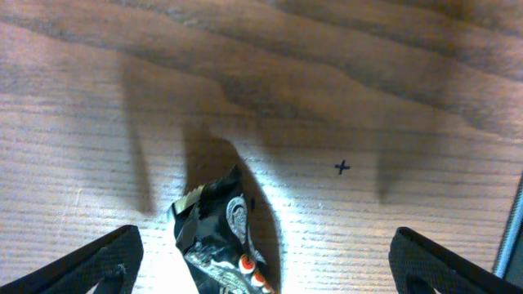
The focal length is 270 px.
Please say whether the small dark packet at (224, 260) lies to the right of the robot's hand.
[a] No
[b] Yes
a
